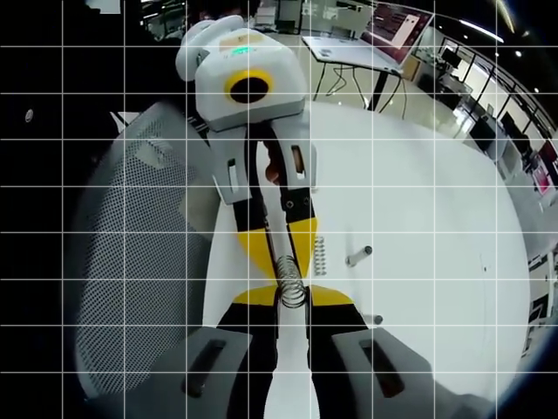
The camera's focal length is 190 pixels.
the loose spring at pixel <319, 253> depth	24.7 centimetres
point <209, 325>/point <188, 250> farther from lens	Point <188, 250>
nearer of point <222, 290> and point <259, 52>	Point <259, 52>
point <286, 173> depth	13.8 centimetres
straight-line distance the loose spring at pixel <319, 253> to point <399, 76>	51.5 centimetres
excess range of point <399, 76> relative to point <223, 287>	12.8 centimetres
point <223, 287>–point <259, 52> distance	24.8 centimetres
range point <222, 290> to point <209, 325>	5.3 centimetres
